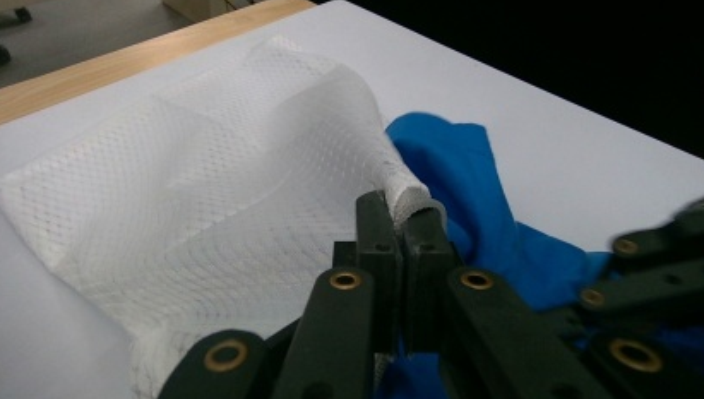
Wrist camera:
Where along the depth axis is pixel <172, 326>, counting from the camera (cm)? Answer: 18.5 cm.
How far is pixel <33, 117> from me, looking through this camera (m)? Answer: 0.302 m.
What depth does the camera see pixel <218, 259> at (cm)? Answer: 20.5 cm.
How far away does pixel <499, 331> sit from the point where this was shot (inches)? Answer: 2.3 in.
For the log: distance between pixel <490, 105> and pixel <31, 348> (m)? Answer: 0.370 m.
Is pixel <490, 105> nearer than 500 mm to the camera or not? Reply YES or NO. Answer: YES.
